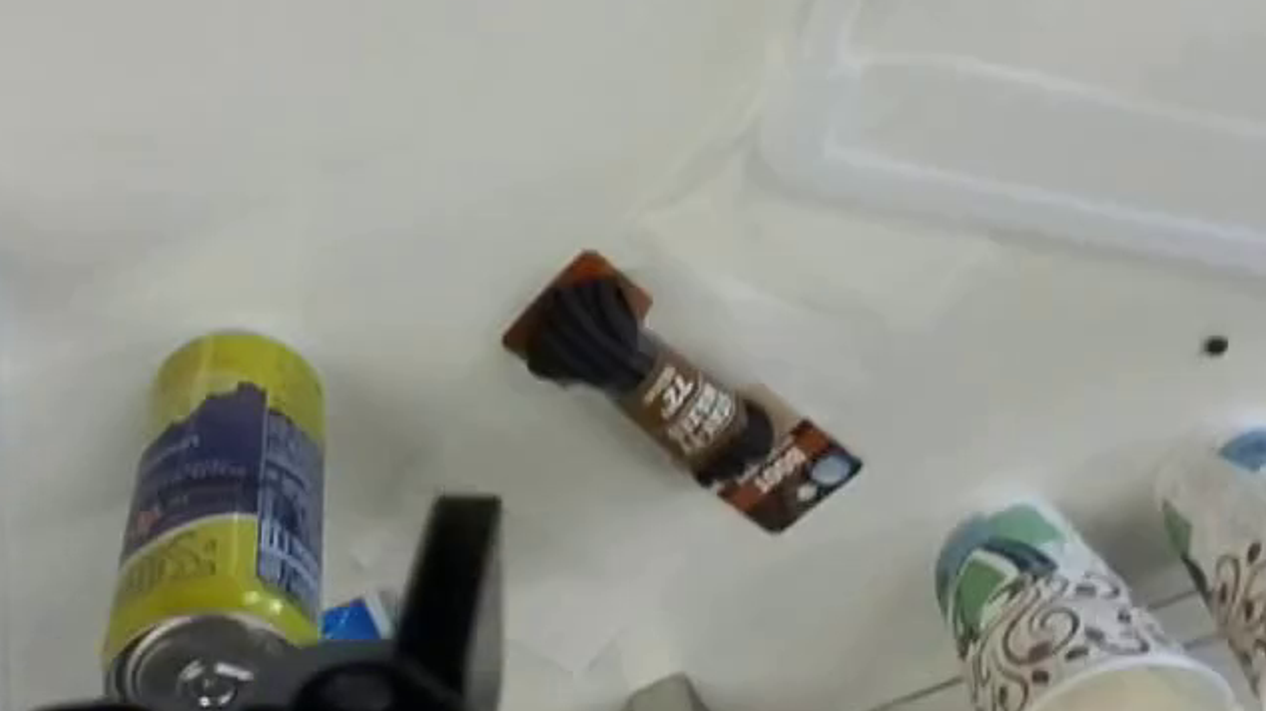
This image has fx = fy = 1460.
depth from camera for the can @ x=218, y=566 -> Roughly 15.2 inches.
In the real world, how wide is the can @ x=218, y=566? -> Roughly 2.1 inches.
